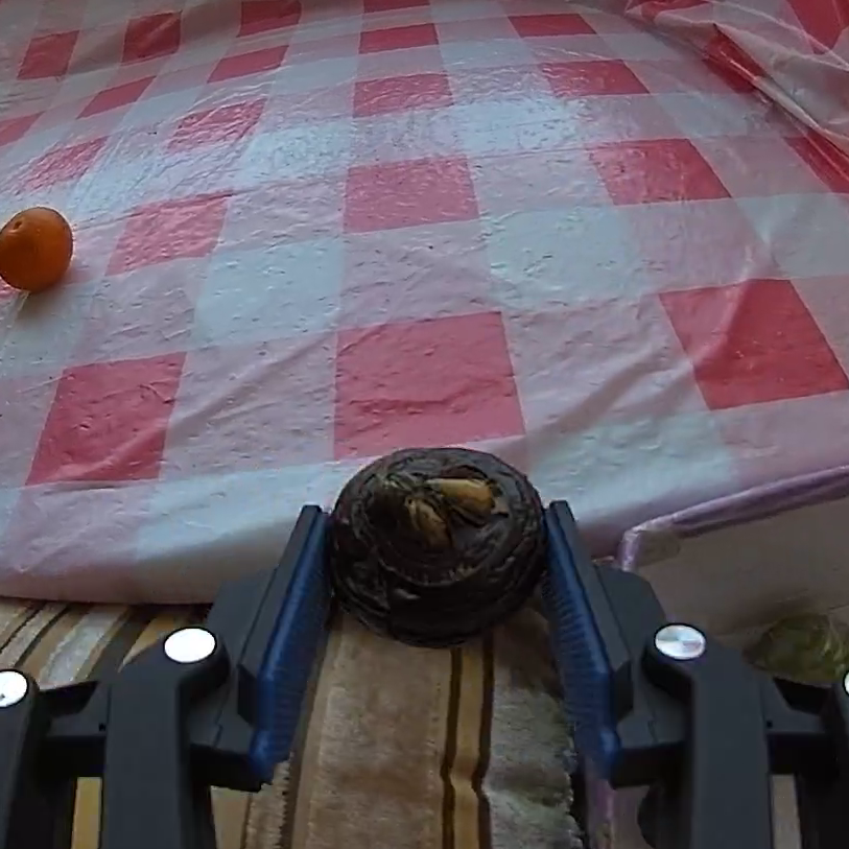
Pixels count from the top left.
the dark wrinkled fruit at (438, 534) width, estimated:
3.7 centimetres
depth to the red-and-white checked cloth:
31.0 centimetres
